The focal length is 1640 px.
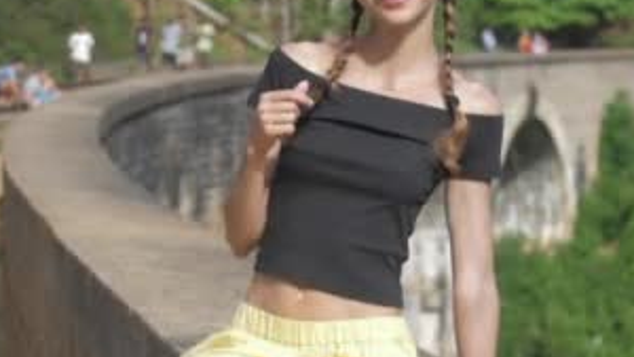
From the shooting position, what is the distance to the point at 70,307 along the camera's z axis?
5270 mm

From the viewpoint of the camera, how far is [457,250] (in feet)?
10.3

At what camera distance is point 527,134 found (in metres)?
39.7

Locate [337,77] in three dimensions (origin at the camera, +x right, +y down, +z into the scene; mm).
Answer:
(38, -190, 3087)

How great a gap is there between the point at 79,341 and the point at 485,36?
3811 cm

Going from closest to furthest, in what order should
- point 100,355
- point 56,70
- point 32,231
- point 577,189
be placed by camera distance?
point 100,355 → point 32,231 → point 56,70 → point 577,189

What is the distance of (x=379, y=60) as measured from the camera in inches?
124

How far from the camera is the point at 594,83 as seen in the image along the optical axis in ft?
134

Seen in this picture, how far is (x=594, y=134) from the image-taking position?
136 ft

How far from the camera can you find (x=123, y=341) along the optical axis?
13.8 ft

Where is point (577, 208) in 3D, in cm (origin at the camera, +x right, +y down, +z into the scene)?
(657, 75, 4129)

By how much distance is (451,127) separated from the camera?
10.0 ft

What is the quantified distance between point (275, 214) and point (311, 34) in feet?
129

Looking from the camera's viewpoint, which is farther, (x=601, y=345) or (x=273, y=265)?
(x=601, y=345)

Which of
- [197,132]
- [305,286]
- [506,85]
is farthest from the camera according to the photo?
[506,85]

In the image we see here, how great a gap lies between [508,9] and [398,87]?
46.0 meters

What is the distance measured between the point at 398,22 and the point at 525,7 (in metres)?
45.7

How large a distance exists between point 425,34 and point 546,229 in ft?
126

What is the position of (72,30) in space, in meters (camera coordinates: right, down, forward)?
(-5.25, -3.18, 35.39)

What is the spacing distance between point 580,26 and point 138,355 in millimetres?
47710

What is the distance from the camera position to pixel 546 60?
1458 inches

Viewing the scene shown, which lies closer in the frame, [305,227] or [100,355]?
[305,227]

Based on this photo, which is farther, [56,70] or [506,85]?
[506,85]
